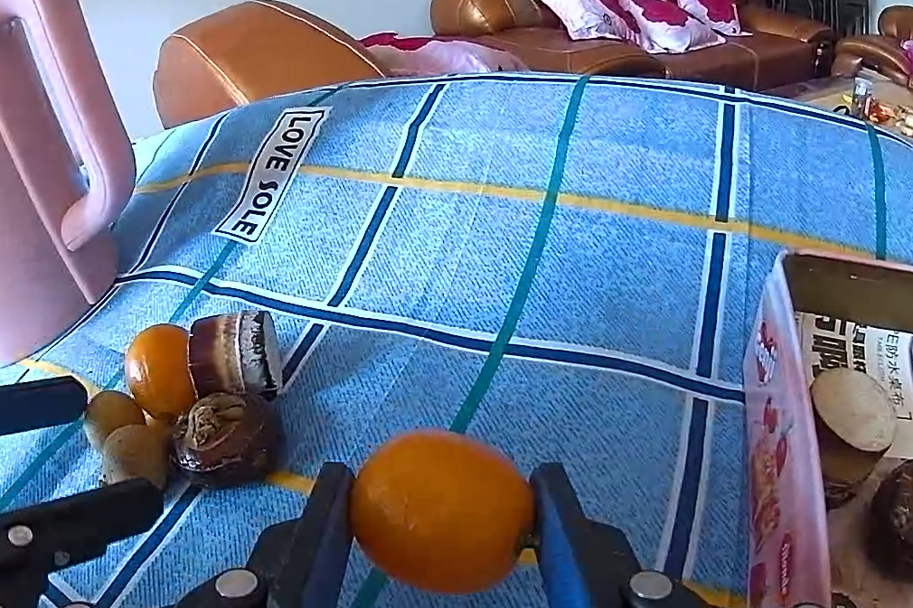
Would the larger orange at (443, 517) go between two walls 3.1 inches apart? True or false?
true

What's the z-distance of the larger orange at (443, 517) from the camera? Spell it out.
four inches

